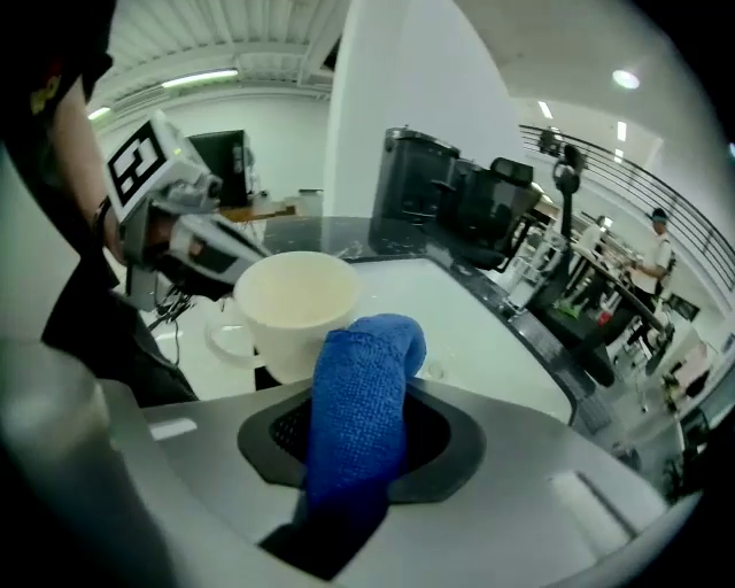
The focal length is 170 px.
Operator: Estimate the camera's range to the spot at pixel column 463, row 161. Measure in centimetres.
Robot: It's about 122.0 cm away.
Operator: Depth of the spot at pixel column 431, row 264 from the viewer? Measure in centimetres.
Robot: Roughly 41.5 cm.
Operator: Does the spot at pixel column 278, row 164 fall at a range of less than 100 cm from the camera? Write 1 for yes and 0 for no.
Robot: 0
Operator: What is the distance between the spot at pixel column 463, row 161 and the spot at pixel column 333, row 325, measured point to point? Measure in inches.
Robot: Roughly 72.7 in.
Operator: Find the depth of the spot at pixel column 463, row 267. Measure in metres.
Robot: About 0.414 m from the camera.
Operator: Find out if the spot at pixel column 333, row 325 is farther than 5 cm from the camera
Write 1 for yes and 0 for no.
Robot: 1
